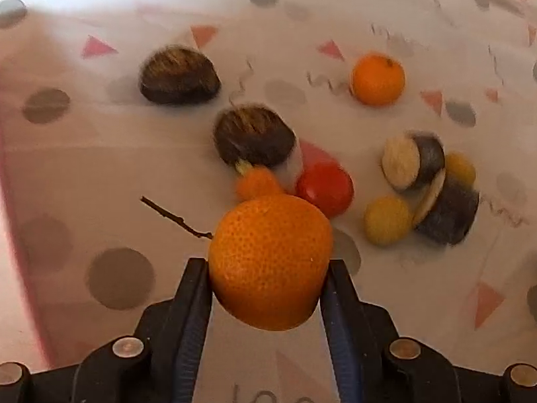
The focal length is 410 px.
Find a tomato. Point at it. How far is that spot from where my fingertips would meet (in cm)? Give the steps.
Where the fingertips would meet: at (263, 268), depth: about 13.1 cm
Tomato: at (324, 184), depth: about 20.1 cm
Forward = object depth - fingertip depth = 20.1 - 13.1 = 7.0 cm
Right of the fingertips: about 3.0 cm
Down from the fingertips: about -2.4 cm
Straight-line distance = sqrt(forward^2 + right^2 + down^2) = sqrt(7.0^2 + 3.0^2 + (-2.4)^2) = 8.0 cm
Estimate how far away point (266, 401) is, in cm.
14.4
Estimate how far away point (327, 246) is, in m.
0.110
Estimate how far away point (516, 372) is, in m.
0.062
